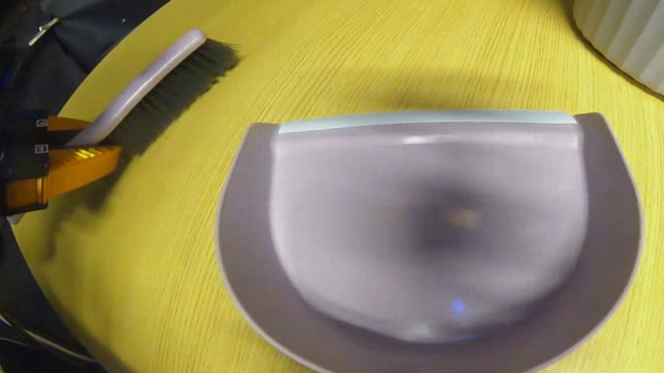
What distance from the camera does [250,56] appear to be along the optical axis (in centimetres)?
33.1

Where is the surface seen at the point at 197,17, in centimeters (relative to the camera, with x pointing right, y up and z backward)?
(-26.8, 34.1, -48.2)

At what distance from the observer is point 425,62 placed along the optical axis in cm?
25.0

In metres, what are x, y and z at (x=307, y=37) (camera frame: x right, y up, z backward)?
(-0.038, 0.180, -0.321)

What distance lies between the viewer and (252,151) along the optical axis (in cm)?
19.4

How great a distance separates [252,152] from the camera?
7.65 inches

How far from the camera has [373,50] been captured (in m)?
0.277

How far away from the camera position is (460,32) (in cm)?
26.2

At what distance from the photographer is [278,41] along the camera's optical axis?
33.3cm

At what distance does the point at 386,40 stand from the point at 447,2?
0.104 metres

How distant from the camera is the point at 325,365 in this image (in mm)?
114

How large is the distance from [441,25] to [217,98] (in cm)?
23.1

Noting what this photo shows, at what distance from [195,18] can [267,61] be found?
32.4cm

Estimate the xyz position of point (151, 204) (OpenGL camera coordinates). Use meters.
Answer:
(-0.171, -0.013, -0.272)

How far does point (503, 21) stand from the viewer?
0.842ft
